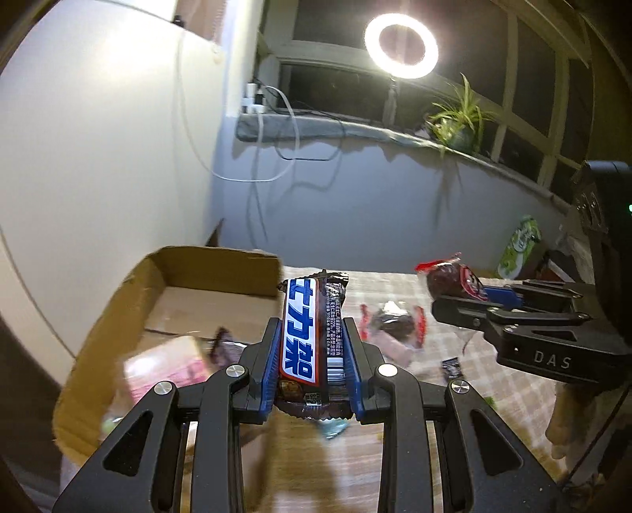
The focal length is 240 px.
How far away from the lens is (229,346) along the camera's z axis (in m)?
0.20

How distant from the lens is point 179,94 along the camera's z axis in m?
0.31

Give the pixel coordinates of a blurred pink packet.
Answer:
(162,375)

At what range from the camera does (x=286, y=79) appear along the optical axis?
1091 mm

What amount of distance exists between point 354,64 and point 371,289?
4.428 feet

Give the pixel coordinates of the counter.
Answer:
(514, 387)

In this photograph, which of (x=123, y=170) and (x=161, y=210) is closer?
(x=123, y=170)

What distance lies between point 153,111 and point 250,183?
0.43 m

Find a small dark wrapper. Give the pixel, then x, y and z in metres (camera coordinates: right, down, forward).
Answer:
(221, 347), at (-0.082, 0.078, 0.201)

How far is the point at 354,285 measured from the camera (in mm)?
346

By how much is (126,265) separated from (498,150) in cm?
207.1

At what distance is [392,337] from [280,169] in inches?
22.46

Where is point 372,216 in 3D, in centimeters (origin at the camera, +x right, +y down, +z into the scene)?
(19.5, -14.6, 75.5)

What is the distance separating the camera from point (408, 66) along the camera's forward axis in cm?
58.6

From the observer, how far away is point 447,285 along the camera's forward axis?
0.15 m

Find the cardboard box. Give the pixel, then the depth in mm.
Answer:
[130,292], 213 mm

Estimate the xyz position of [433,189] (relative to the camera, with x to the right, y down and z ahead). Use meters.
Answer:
(0.395, -0.238, 0.695)

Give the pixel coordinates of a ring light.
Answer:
(401, 45)

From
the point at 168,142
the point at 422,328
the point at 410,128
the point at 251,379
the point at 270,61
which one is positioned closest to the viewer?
the point at 251,379

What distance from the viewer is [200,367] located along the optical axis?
17.6 centimetres

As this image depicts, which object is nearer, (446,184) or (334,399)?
(334,399)

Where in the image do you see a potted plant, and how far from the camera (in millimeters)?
[460, 122], 562 millimeters

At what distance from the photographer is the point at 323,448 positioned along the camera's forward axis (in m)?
0.16
